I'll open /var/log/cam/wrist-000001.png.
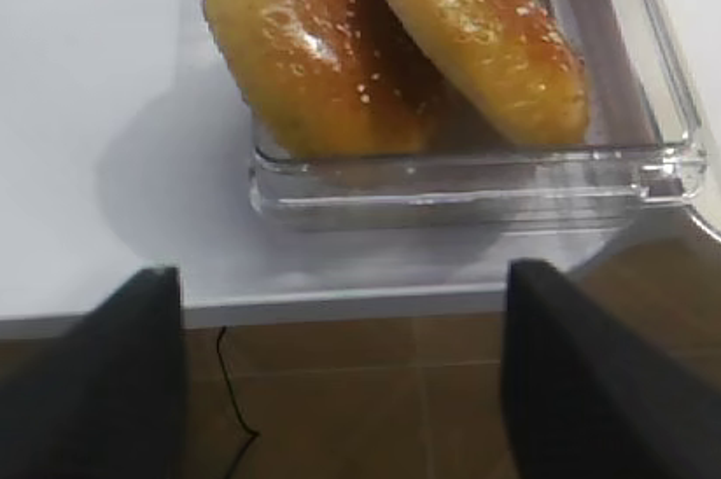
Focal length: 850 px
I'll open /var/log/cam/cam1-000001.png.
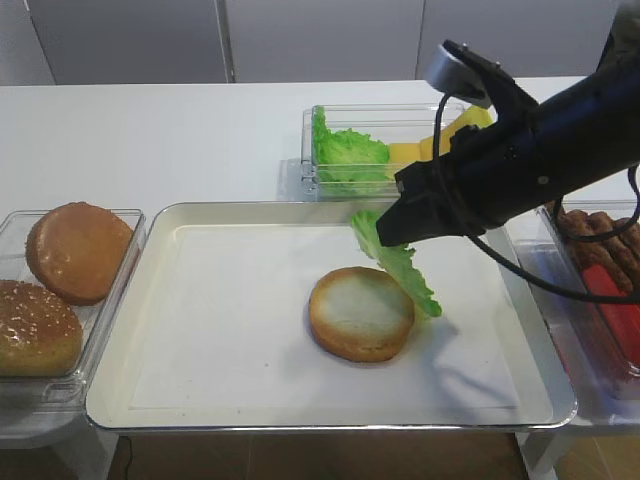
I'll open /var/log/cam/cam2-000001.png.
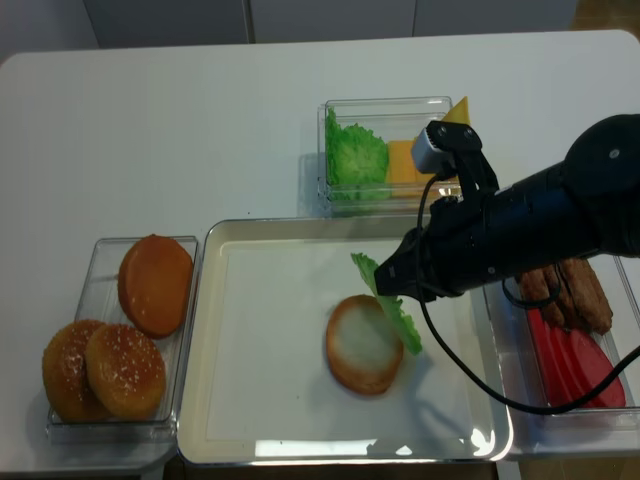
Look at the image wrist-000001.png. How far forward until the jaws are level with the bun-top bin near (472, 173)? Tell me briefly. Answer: Estimated 138 mm.
